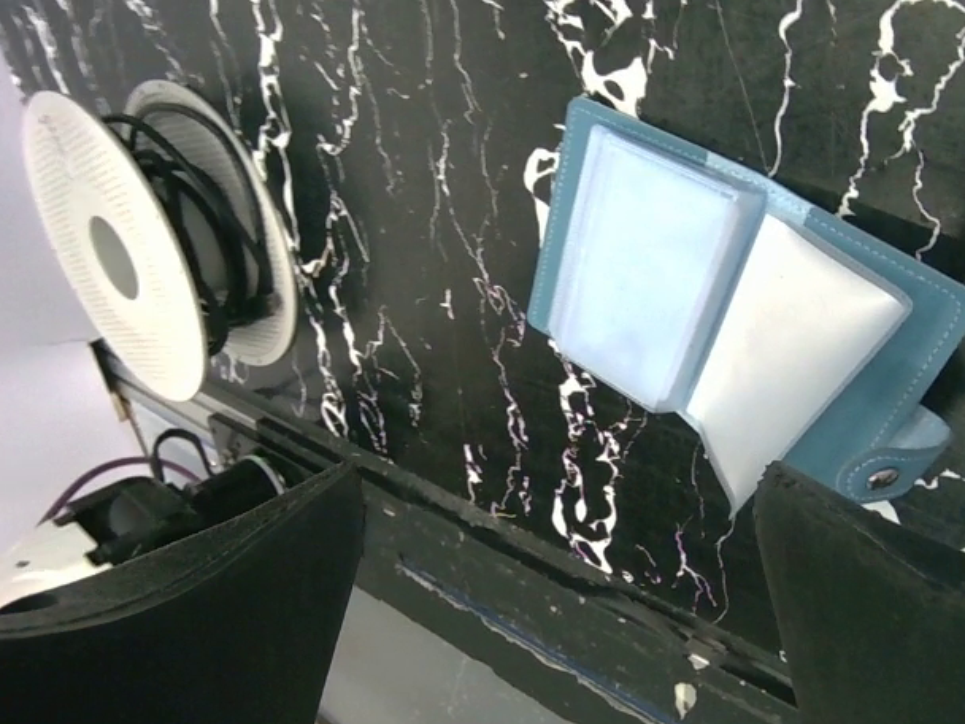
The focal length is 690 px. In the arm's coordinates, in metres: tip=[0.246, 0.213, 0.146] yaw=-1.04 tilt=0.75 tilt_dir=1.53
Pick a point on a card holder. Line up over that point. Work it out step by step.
Card holder: pixel (754, 319)
Spot straight below the gripper: (773, 311)
Error right in the image: about -0.007 m
Error up in the image: about -0.006 m
Image right, in the arm's axes = (cos(yaw), sin(yaw)) = (cos(-1.04), sin(-1.04)) = (0.506, -0.862)
Image up, in the arm's axes = (-sin(yaw), cos(yaw)) = (0.862, 0.506)
Move = error right * image right + error up * image up = -0.007 * (0.506, -0.862) + (-0.006) * (0.862, 0.506) = (-0.009, 0.003) m
Goal = tip + move = (0.246, 0.213) + (-0.009, 0.003) = (0.237, 0.216) m
Distance to move = sqrt((-0.009)^2 + 0.003^2) = 0.009 m
Lined up before the move (within 0.02 m)? 0.009 < 0.02, so yes
